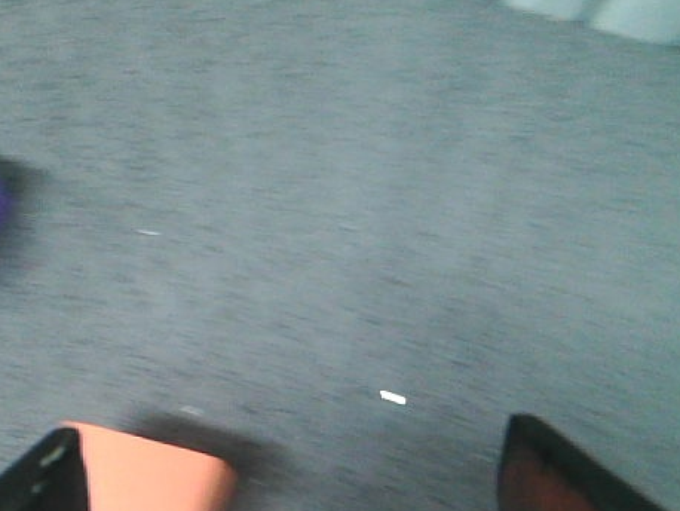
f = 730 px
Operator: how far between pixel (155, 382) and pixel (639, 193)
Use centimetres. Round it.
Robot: 26
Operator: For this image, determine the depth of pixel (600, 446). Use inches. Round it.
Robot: 13
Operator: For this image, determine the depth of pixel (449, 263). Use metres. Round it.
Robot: 0.36
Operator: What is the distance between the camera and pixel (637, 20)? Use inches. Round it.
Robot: 16
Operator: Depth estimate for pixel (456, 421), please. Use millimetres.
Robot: 335
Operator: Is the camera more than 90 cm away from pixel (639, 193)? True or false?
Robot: false
